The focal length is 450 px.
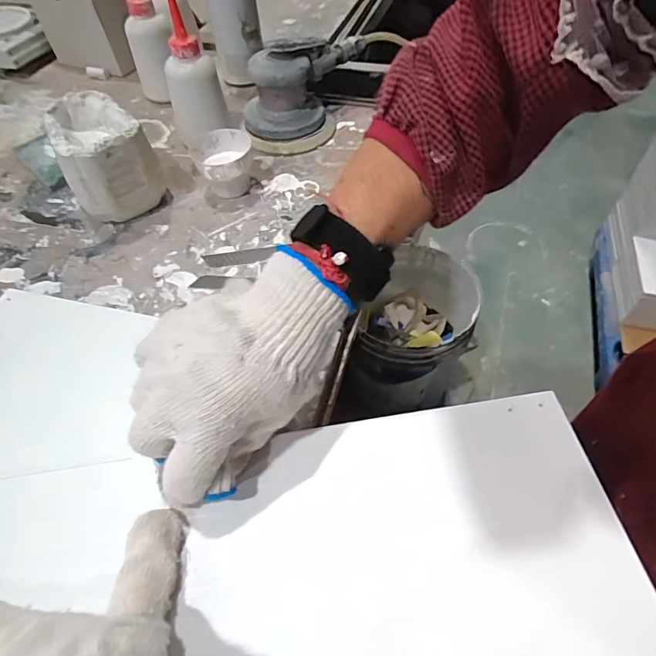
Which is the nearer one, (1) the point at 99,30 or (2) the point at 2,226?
(2) the point at 2,226

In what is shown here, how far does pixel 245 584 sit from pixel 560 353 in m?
1.284

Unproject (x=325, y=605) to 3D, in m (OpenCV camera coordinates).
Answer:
(-0.001, 0.141, 0.226)

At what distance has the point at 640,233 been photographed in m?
1.141

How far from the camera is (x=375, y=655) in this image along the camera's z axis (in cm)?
21.1

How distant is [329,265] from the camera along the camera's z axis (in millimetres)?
227

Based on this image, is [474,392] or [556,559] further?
[474,392]

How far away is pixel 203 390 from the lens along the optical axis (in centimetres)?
21.0

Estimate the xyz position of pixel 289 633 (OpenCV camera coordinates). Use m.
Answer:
(-0.019, 0.149, 0.218)

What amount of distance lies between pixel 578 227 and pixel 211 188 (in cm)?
148.3

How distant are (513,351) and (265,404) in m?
1.219

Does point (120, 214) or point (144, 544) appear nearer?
point (144, 544)

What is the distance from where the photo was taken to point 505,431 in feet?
0.891

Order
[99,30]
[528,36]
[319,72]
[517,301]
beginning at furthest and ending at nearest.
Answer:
1. [517,301]
2. [99,30]
3. [319,72]
4. [528,36]

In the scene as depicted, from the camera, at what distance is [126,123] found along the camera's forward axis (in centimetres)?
42.2

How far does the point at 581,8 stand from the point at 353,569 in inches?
11.15

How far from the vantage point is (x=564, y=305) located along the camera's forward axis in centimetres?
137.7

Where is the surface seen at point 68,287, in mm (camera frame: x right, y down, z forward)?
(-242, -38, 416)

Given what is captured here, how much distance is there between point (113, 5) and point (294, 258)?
59.0 cm

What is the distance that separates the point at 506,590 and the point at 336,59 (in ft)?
1.822

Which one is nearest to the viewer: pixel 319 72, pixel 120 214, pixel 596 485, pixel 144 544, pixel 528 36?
pixel 528 36

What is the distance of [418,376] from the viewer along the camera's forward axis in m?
0.968

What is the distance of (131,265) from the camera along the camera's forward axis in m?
0.428
